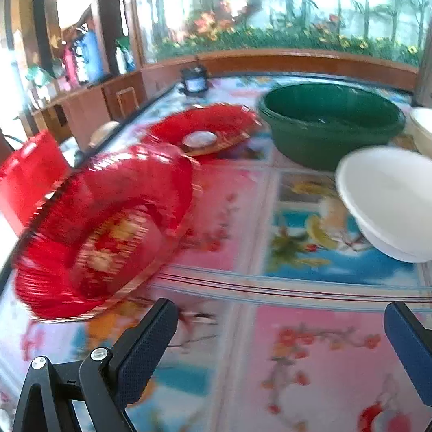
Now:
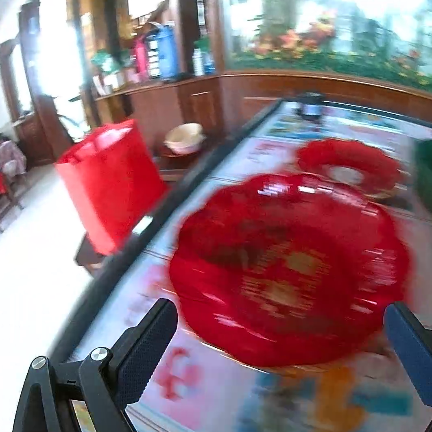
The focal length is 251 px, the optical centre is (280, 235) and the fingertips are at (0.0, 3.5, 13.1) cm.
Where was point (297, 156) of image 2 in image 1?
[151, 131]
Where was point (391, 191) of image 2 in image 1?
[231, 143]
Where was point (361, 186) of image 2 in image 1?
[210, 146]
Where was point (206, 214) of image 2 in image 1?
[51, 204]
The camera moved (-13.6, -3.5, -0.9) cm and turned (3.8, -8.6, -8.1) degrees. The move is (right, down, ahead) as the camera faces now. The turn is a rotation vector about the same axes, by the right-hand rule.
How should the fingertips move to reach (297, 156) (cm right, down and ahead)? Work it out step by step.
In image 1: (151, 131)
Lens distortion: too large to triangulate
Estimated depth ≈ 33.9 cm
Right of the camera ≈ 2.4 cm
Down from the camera ≈ -11.0 cm
From the fingertips = (right, down, depth) - fingertips = (2.4, -11.0, 33.9) - (0.0, 3.5, 13.1) = (2.4, -14.5, 20.8) cm
Between the fingers? no
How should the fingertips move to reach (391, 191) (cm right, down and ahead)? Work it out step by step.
In image 1: (231, 143)
Lens distortion: too large to triangulate
Estimated depth ≈ 28.2 cm
Right of the camera ≈ 13.6 cm
Down from the camera ≈ -5.3 cm
From the fingertips = (right, down, depth) - fingertips = (13.6, -5.3, 28.2) - (0.0, 3.5, 13.1) = (13.6, -8.8, 15.1) cm
Between the fingers? no
